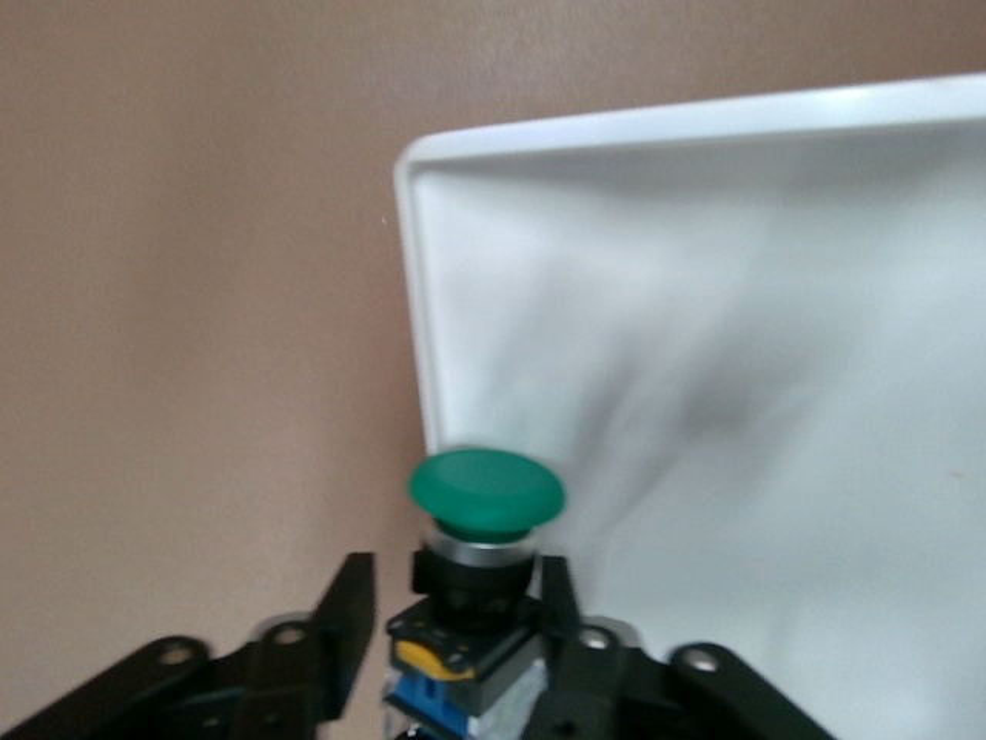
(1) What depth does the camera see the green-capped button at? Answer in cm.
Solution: 14.7 cm from the camera.
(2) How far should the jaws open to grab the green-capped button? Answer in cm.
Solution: The green-capped button: about 3.9 cm.
